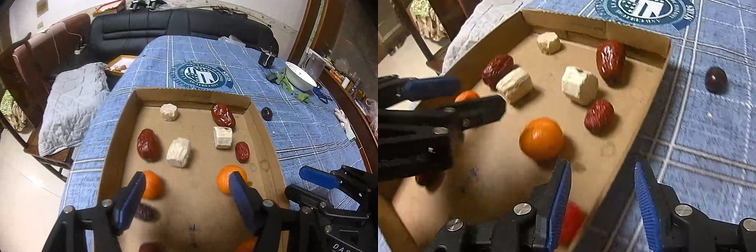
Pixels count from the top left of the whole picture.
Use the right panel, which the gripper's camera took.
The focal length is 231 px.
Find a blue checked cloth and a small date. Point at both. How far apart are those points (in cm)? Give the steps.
Blue checked cloth: pixel (752, 137), depth ~ 17.7 cm
Small date: pixel (599, 115), depth ~ 18.4 cm
Gap in the image plane ~ 14.2 cm
Depth gap = 18.4 - 17.7 = 0.7 cm
Distance = sqrt(gap in the image plane**2 + depth gap**2) = sqrt(14.2**2 + 0.7**2) = 14.2 cm
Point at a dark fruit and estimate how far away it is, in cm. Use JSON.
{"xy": [715, 79], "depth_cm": 20.3}
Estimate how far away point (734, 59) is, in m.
0.238
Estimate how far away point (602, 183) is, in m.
0.165
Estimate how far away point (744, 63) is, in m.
0.233
